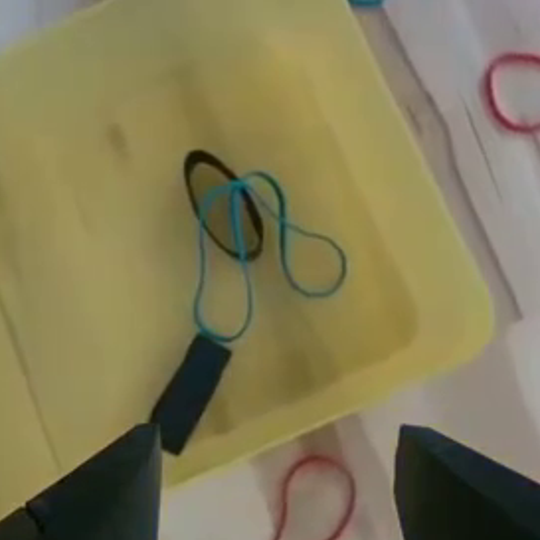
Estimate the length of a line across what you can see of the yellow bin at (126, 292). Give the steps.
True size ≈ 20.3 cm
Endpoints: (19, 46), (203, 468)
Apparent size = √((203 − 19)² + (468 − 46)²) = 460 px
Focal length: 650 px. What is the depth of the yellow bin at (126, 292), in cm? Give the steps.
Depth = focal length × true size / apparent size = 650 × 20.3 / 460 = 28.7 cm
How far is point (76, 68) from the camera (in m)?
0.32
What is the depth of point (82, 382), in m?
0.31
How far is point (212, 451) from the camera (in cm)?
30.7
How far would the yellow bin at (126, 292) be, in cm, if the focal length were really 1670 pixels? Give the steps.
Depth = focal length × true size / apparent size = 1670 × 20.3 / 460 = 73.7 cm
